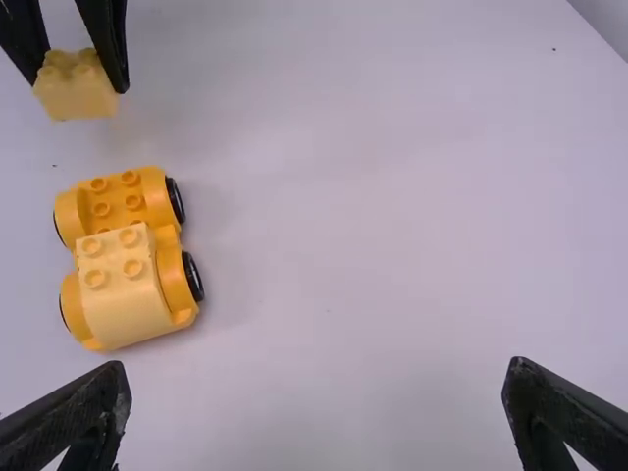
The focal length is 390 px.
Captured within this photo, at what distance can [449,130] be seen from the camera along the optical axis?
26.9 cm

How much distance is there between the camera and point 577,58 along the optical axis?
12.29 inches

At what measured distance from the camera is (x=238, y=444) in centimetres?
17.8

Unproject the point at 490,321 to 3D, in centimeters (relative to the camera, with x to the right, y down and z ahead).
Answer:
(9.6, 4.5, 21.1)

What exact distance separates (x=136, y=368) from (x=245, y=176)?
0.125 meters

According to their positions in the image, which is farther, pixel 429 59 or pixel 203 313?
pixel 429 59

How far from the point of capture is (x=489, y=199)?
246 millimetres

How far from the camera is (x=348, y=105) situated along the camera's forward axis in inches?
10.76

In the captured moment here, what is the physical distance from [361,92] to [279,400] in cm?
21.4

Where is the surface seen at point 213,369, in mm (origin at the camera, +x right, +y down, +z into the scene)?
(-51, 64, 191)

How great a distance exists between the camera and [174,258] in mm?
181

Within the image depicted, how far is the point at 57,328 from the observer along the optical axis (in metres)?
0.195

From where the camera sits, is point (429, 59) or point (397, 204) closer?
point (397, 204)

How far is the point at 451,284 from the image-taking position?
21.9 centimetres

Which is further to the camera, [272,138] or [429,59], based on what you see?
[429,59]

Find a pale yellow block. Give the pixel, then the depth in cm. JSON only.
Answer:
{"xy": [123, 285], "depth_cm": 16.8}

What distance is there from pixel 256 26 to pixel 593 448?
32.9 centimetres

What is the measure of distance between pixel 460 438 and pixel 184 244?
17.6cm
